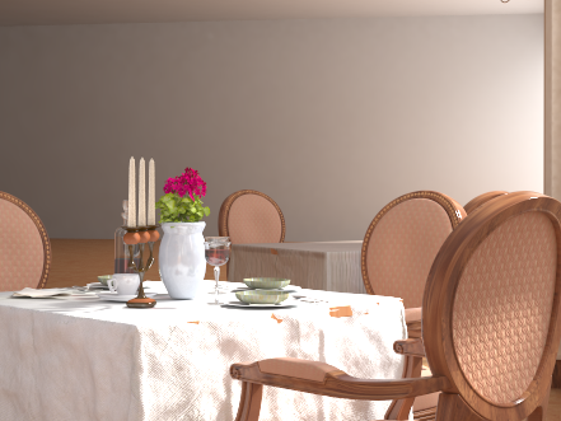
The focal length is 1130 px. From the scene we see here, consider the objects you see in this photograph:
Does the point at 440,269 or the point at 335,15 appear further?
the point at 335,15

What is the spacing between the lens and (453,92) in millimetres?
19628

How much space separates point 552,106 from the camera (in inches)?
208

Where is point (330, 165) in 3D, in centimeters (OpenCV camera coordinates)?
(89, -80, 2012)

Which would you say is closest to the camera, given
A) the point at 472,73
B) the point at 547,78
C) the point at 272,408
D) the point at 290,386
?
the point at 290,386

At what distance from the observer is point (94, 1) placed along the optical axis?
18.5 metres

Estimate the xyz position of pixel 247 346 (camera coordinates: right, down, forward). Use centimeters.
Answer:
(-7, 28, 230)

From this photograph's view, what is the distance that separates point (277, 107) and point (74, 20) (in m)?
4.07

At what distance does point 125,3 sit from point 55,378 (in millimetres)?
16877

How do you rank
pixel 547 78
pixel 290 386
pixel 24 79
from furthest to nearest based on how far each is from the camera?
pixel 24 79
pixel 547 78
pixel 290 386

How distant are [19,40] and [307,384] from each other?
20.3 m

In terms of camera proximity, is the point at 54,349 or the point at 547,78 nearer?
the point at 54,349

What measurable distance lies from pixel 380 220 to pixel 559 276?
1290 mm

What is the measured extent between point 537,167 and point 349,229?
11.4 ft

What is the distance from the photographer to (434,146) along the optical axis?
19.7 meters

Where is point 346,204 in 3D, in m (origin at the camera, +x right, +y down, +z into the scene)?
(1.18, -0.12, 20.07)

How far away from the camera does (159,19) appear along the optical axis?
67.0ft

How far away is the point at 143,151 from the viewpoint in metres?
20.9

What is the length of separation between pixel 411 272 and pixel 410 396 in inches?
54.3

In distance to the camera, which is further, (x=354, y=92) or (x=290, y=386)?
(x=354, y=92)

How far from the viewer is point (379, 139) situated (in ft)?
65.4

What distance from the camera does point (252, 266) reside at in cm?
507

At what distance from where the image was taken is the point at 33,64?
21.3 meters
